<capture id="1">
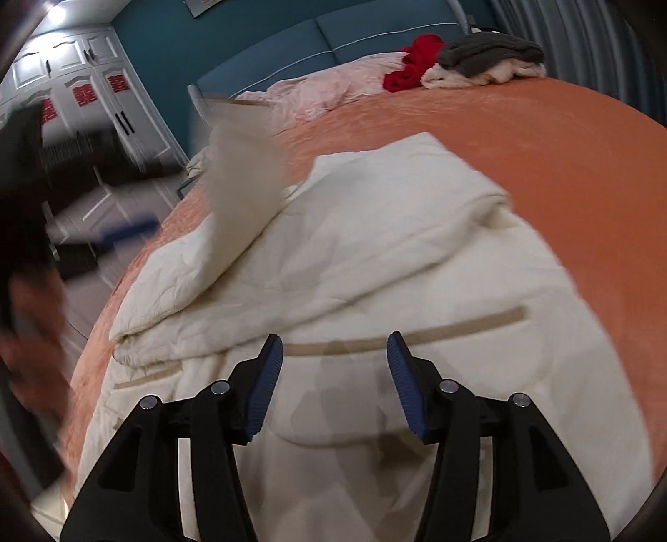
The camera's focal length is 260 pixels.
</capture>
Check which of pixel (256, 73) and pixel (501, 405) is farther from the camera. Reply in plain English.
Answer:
Measured from the camera, the farther of pixel (256, 73) and pixel (501, 405) is pixel (256, 73).
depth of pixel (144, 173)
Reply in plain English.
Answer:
From the viewpoint of this photo, pixel (144, 173) is 10.4 cm away.
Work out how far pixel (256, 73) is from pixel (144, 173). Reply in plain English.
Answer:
Pixel (256, 73) and pixel (144, 173) sit about 165.6 cm from each other.
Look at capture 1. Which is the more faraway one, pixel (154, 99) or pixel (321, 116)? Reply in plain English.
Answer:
Between pixel (321, 116) and pixel (154, 99), the one that lies farther from the camera is pixel (154, 99).
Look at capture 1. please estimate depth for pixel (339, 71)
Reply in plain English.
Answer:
Pixel (339, 71) appears at a camera distance of 96.0 cm.
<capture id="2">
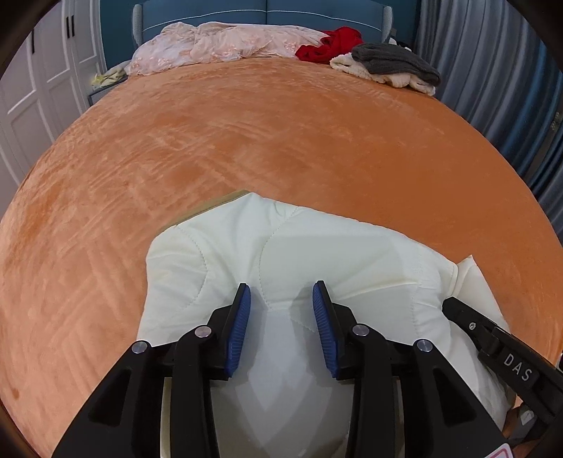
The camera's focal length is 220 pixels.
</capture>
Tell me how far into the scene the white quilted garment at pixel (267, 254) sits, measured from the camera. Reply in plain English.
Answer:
The white quilted garment at pixel (267, 254) is at a depth of 13.6 cm.
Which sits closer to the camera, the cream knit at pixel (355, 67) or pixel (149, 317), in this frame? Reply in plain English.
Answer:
Comparing the cream knit at pixel (355, 67) and pixel (149, 317), the smaller distance from the camera belongs to pixel (149, 317).
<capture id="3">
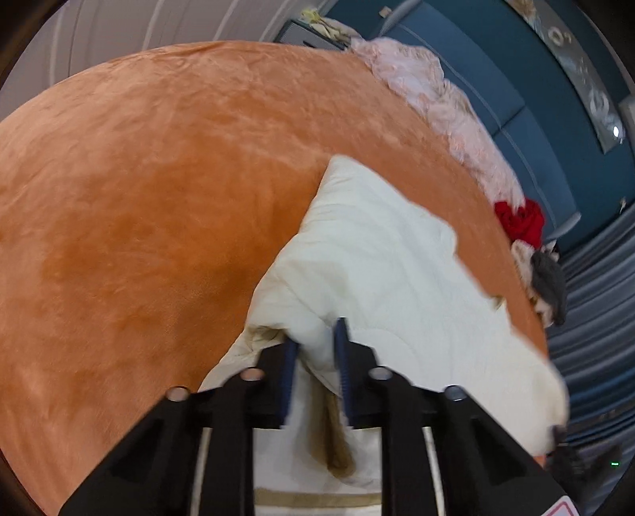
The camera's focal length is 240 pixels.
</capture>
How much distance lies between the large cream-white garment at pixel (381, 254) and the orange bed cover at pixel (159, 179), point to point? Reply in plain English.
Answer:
A string stretched from the large cream-white garment at pixel (381, 254) to the orange bed cover at pixel (159, 179) would measure 16.7 cm.
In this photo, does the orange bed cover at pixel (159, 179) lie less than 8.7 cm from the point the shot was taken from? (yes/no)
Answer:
no
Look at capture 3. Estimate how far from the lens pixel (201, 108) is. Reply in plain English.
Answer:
The camera depth at pixel (201, 108) is 17.9 cm.
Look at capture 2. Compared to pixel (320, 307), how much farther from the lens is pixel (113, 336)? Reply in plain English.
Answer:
Subtracting the depth of pixel (320, 307) from that of pixel (113, 336) gives 2.8 cm.
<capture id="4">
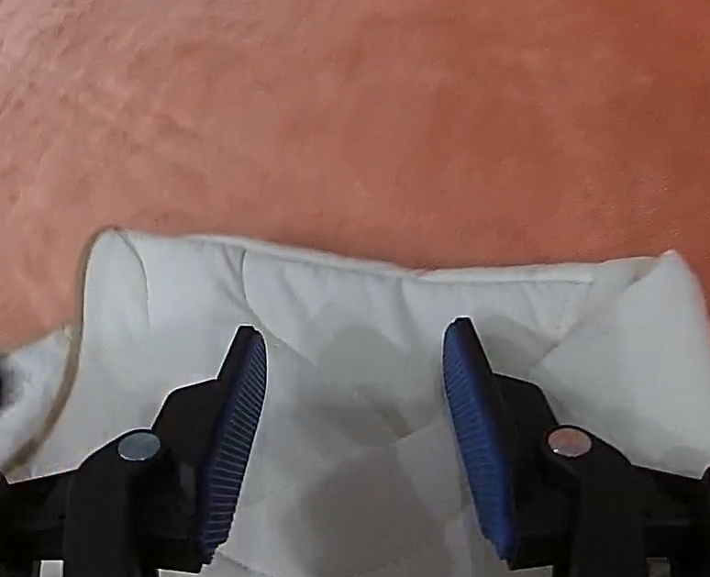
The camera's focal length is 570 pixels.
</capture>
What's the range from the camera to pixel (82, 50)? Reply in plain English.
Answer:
From the lens, pixel (82, 50) is about 40.1 cm away.
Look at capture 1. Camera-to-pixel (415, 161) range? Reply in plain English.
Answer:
In camera coordinates, pixel (415, 161) has a depth of 23.8 cm.
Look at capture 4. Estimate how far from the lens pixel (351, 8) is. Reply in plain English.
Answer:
From the lens, pixel (351, 8) is about 24.3 cm away.
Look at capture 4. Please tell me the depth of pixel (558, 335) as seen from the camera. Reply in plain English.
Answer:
The distance from the camera to pixel (558, 335) is 12.8 cm.
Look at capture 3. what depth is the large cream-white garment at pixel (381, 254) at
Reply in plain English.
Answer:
Along the camera's viewing axis, the large cream-white garment at pixel (381, 254) is 17.3 cm out.
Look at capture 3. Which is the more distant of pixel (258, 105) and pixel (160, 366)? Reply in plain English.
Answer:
Between pixel (160, 366) and pixel (258, 105), the one that lies farther from the camera is pixel (258, 105).
